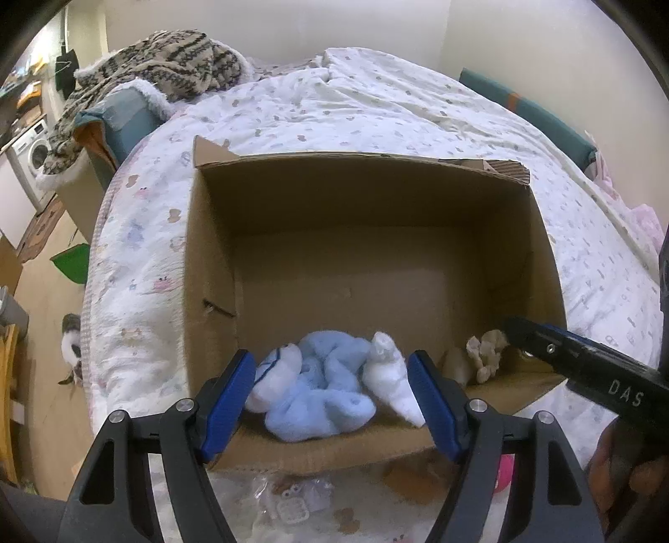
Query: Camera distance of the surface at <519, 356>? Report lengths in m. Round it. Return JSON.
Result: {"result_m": 0.21}
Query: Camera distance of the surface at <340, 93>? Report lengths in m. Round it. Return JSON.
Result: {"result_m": 0.65}
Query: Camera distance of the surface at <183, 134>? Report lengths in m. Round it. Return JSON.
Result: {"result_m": 0.37}
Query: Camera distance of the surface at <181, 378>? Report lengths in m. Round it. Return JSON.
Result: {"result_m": 0.20}
